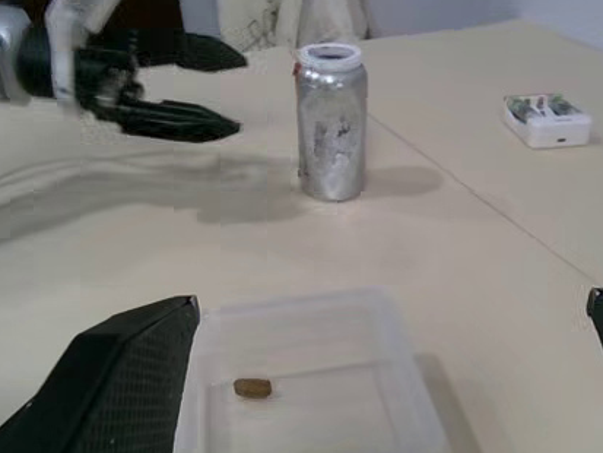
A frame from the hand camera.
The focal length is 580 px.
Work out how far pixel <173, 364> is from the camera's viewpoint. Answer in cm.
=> 9cm
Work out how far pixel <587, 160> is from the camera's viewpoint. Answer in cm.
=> 49cm
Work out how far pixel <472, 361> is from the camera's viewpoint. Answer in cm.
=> 30cm
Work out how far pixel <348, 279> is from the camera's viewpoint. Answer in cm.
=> 37cm
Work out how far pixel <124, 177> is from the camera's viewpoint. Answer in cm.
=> 49cm
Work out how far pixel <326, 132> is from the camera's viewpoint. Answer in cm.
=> 42cm
